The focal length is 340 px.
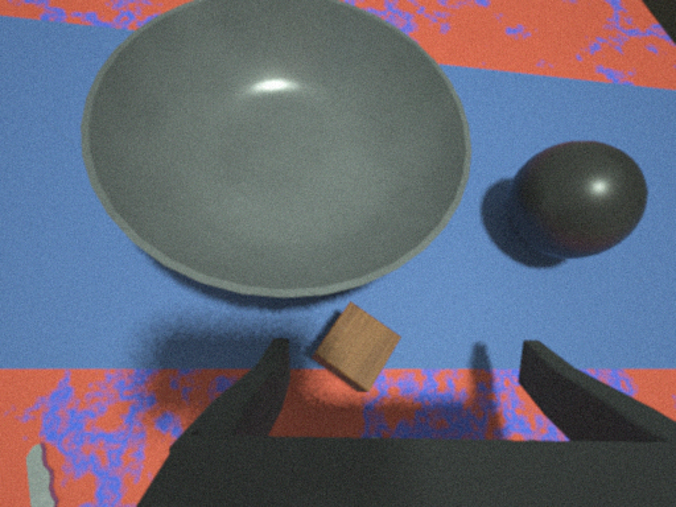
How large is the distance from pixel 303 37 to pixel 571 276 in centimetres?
20.7

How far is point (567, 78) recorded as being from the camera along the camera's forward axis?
25.8 cm

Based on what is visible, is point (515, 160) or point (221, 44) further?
point (515, 160)

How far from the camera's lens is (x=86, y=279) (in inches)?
6.34

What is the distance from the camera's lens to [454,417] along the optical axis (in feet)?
0.522

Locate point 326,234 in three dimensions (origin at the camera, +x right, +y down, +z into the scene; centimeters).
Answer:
(-0.6, -1.0, 18.0)

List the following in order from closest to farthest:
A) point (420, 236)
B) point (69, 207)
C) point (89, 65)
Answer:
point (420, 236), point (69, 207), point (89, 65)

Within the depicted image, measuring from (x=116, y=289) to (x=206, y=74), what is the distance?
0.125 meters

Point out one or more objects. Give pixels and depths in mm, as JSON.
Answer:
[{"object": "block", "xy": [357, 347], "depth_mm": 139}, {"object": "ball", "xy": [576, 200], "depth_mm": 151}, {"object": "bowl", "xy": [276, 144], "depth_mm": 198}]

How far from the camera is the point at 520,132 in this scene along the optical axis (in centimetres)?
23.1

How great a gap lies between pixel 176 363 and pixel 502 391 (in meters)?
0.153

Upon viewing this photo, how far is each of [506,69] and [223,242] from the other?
239 mm

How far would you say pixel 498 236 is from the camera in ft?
0.651

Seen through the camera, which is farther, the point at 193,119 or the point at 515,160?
the point at 515,160

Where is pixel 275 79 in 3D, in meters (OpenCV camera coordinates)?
(-0.038, -0.105, 0.208)

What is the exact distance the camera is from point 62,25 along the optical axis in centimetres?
21.6

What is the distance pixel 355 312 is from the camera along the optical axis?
5.70 inches

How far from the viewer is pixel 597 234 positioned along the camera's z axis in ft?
0.504
